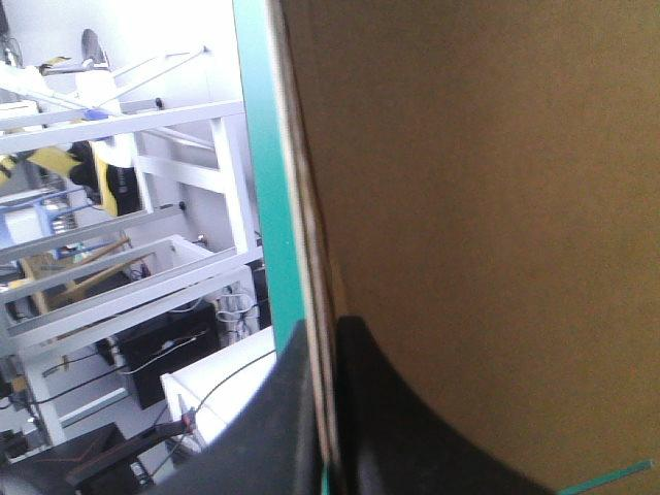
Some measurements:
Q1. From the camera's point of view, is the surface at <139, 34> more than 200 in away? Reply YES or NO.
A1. NO

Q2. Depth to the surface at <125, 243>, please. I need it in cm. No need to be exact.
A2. 331

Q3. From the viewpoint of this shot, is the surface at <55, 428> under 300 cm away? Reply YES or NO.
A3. YES

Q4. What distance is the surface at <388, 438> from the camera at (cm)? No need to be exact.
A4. 7

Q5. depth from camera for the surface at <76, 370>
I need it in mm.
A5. 2326

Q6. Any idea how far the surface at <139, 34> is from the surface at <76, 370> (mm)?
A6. 1577

